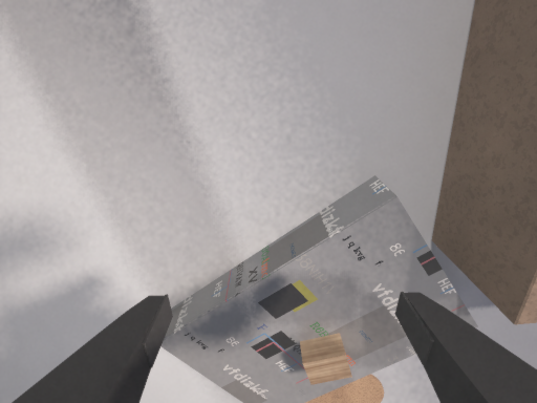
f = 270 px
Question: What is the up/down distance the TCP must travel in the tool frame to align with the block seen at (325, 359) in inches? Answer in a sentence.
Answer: Viewed through the wrist-mounted camera, the block seen at (325, 359) is displaced vertically from the gripper's boresight by 4.0 inches down.

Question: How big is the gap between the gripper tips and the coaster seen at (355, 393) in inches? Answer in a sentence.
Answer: The coaster is located 10.9 inches from the end effector's fingertips.

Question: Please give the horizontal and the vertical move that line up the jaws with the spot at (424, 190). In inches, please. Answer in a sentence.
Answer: To point right at the spot at (424, 190), I need to shift 4.4 inches right and 0.6 inches up.

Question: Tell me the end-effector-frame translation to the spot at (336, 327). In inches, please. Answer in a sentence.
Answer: Measured from the fingertips in the gripper frame, the spot at (336, 327) lies 1.9 inches right, 3.6 inches down and 2.5 inches forward.

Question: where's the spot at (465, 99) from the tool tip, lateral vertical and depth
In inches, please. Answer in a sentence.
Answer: The move that takes the tool tip to the spot at (465, 99), in its own frame, is 4.6 inches right, 3.1 inches up and 3.5 inches forward.

